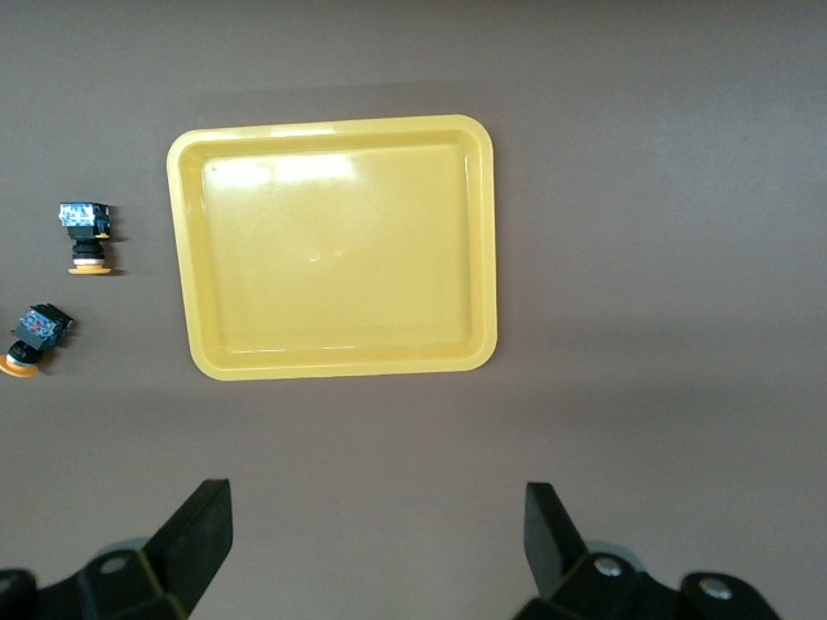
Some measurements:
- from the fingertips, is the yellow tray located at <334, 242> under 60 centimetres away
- Yes.
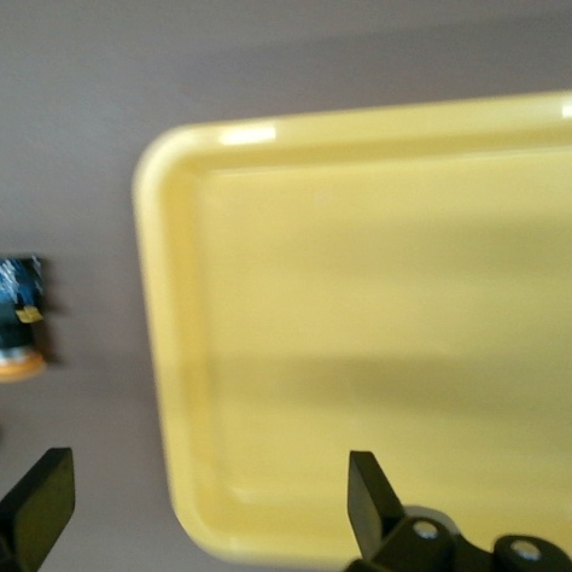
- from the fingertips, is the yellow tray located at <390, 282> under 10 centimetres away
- No.
